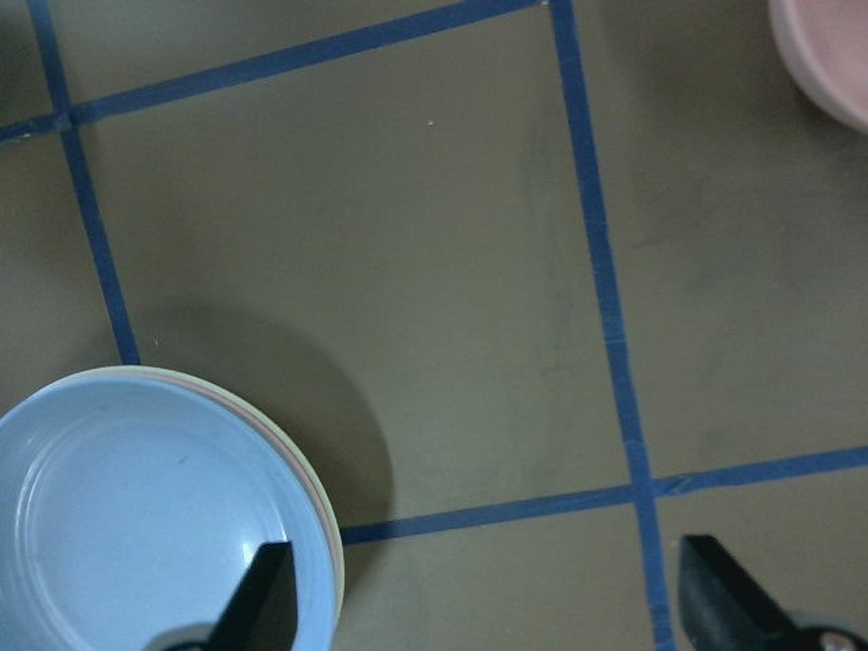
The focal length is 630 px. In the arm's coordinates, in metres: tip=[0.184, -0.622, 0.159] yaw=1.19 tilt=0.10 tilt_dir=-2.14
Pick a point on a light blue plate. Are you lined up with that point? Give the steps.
Light blue plate: at (143, 495)
Going straight down, the gripper lands at: (493, 412)
Gap right in the image: about -0.185 m
Gap up in the image: about -0.044 m
Image right, in the arm's axes = (cos(yaw), sin(yaw)) = (cos(1.19), sin(1.19)) = (0.372, 0.928)
Image up, in the arm's axes = (-sin(yaw), cos(yaw)) = (-0.928, 0.372)
Move = gap right * image right + gap up * image up = -0.185 * (0.372, 0.928) + (-0.044) * (-0.928, 0.372) = (-0.028, -0.188) m
Goal = tip + move = (0.184, -0.622) + (-0.028, -0.188) = (0.156, -0.810) m
Distance to move = sqrt((-0.028)^2 + (-0.188)^2) = 0.190 m
Lined up (within 0.02 m)? 0.190 >= 0.02, so no
